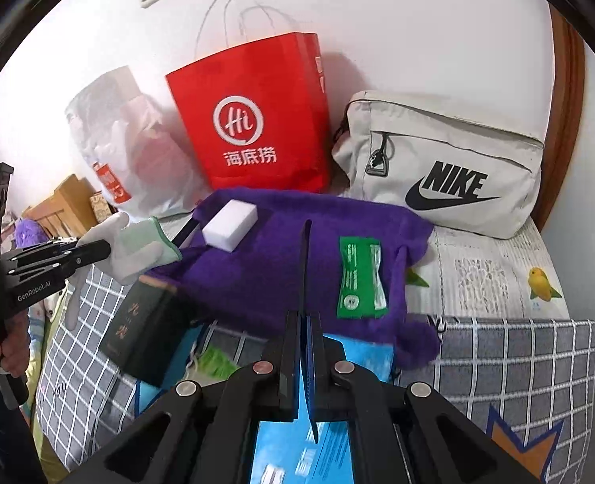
Operator: the depth at the point at (404, 246)?
1: 15.9 centimeters 2: 5.5 centimeters 3: 9.4 centimeters 4: 27.0 centimeters
Robot: 4: 27.0 centimeters
Operator: Is it the case that the beige Nike pouch at (449, 164) is closer to the camera than the white sponge block at (230, 224)?
1: Yes 2: No
Robot: 1: Yes
Operator: Work out how far the green wipes packet at (362, 284) is from the white sponge block at (230, 224).
1: 20.4 centimeters 2: 32.6 centimeters
Robot: 1: 20.4 centimeters
Operator: whats closer to the camera the dark green box at (139, 331) or the point at (419, 79)
1: the point at (419, 79) 2: the dark green box at (139, 331)
Robot: 2: the dark green box at (139, 331)
